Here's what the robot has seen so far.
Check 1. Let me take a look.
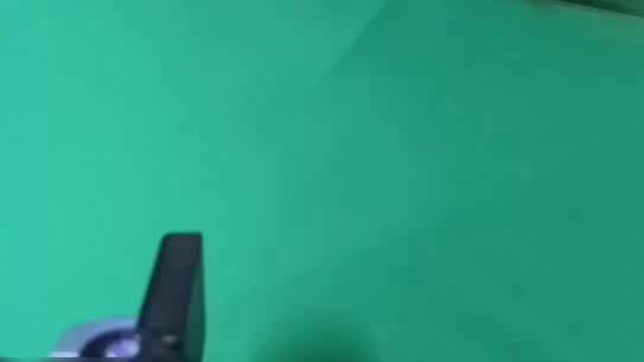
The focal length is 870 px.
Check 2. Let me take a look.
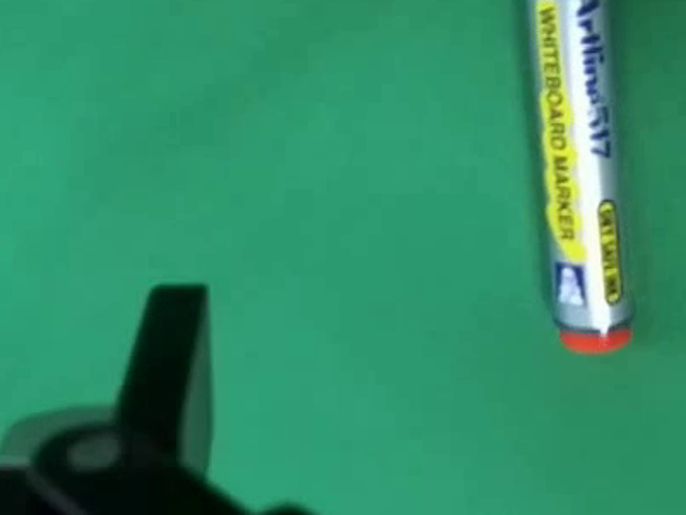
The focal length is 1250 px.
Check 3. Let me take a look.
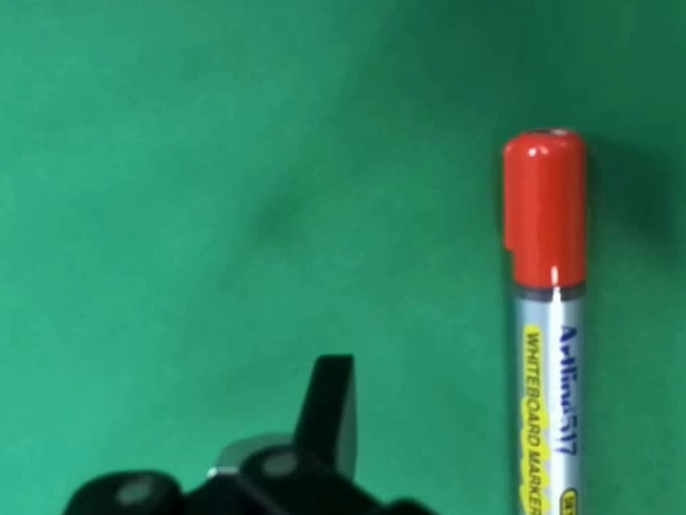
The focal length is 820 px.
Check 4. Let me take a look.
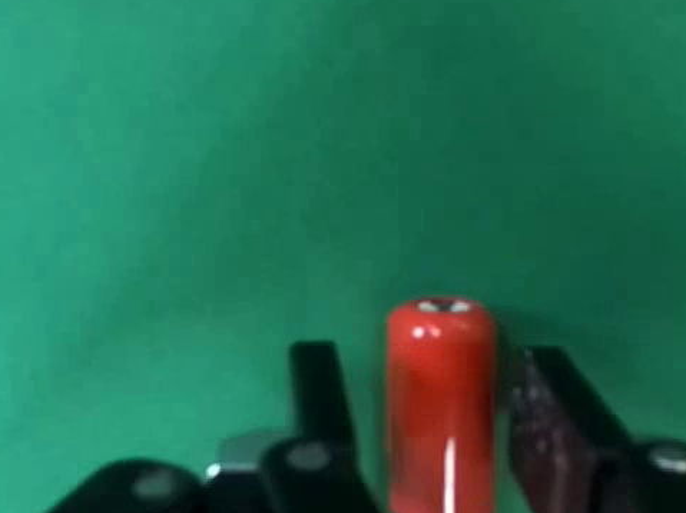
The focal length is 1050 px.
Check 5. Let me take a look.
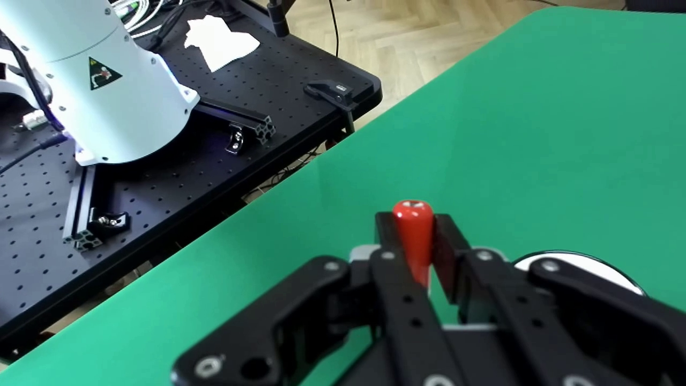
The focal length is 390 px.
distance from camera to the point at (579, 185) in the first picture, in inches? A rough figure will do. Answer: Somewhere near 25 inches.
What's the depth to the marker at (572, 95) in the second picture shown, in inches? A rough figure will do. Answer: It's 11 inches away.
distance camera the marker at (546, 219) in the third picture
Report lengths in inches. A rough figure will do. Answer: I'd estimate 8 inches.
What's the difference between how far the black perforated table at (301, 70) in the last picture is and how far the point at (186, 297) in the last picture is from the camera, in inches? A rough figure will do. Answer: by 10 inches
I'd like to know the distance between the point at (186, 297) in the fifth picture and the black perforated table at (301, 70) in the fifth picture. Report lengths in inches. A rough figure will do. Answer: They're about 16 inches apart.
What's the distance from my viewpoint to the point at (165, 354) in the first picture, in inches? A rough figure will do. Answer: Close to 5 inches.
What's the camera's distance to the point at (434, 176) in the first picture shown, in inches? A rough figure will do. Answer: 24 inches from the camera.
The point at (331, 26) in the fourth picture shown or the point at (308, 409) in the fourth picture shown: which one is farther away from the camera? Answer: Looks like the point at (331, 26) in the fourth picture shown.
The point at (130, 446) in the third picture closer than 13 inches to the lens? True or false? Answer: true
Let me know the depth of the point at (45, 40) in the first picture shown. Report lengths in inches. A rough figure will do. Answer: The point at (45, 40) in the first picture shown sits about 22 inches away.
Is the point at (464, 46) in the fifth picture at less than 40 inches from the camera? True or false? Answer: false
